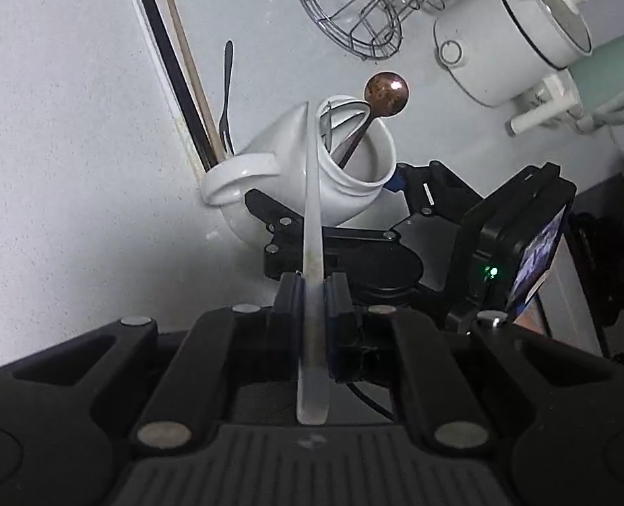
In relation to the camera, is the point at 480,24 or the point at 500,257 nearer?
the point at 500,257

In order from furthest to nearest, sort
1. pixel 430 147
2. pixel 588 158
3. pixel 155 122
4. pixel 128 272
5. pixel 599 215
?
1. pixel 588 158
2. pixel 599 215
3. pixel 430 147
4. pixel 155 122
5. pixel 128 272

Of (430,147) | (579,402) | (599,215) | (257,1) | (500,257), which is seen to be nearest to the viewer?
(579,402)

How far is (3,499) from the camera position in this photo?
0.047 metres

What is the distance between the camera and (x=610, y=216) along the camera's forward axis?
2.876ft

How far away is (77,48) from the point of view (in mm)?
353

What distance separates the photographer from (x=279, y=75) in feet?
1.561

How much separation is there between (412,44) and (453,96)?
92mm

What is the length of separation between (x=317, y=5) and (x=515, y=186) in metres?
0.395

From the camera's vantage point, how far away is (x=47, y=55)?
1.102 feet

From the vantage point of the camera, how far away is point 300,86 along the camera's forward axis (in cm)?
48.9

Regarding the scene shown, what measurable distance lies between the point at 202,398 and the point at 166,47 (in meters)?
0.400

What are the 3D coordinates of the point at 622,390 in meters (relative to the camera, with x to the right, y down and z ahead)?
(0.048, 0.024, 0.067)

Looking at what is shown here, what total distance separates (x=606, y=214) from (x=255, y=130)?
75.0 cm

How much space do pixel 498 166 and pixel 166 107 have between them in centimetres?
47.6

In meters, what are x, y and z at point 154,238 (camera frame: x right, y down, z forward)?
(-0.114, -0.008, 0.359)

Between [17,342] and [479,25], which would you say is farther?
[479,25]

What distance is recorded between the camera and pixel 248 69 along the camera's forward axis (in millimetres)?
454

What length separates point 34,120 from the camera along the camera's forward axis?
0.321 metres

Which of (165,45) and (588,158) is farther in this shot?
(588,158)

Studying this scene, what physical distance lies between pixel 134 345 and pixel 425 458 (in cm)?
5.5

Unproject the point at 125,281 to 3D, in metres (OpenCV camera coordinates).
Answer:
(-0.129, 0.023, 0.336)

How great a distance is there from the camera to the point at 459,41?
0.618 metres
